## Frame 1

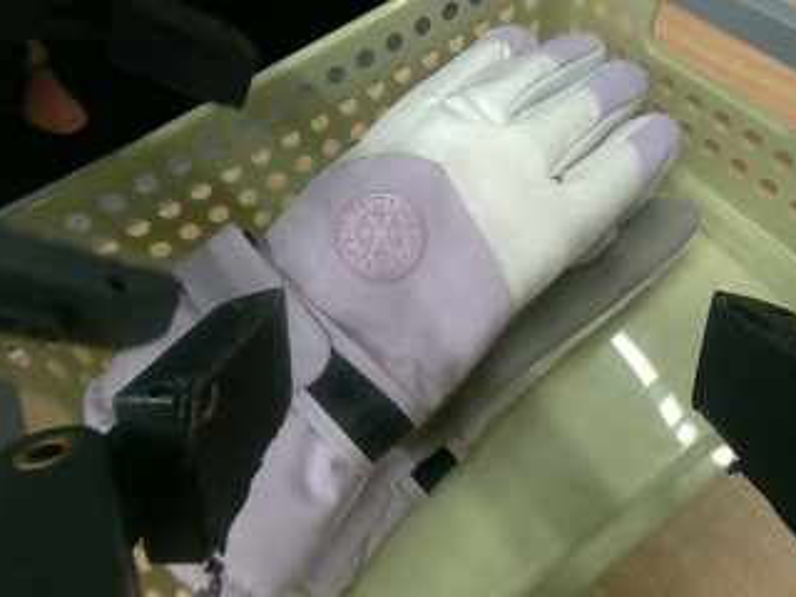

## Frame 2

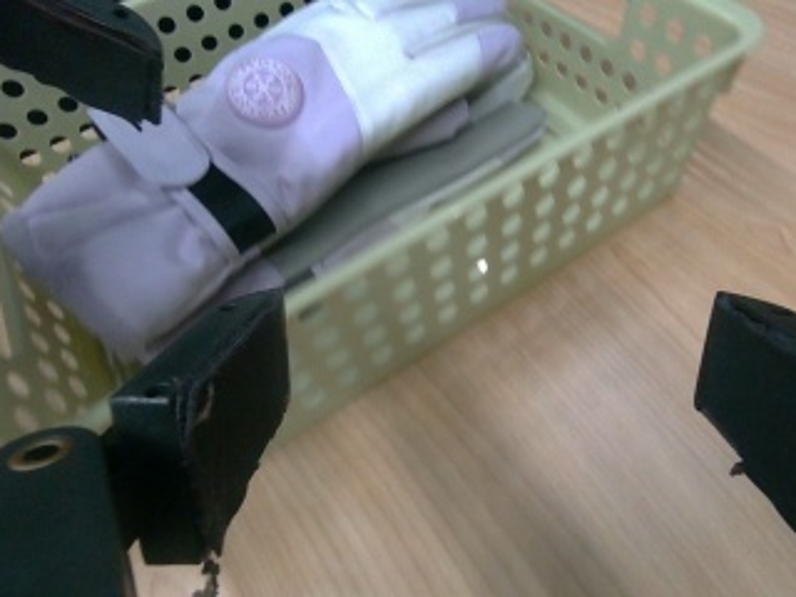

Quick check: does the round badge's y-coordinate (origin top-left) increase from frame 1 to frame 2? no
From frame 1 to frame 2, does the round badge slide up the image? yes
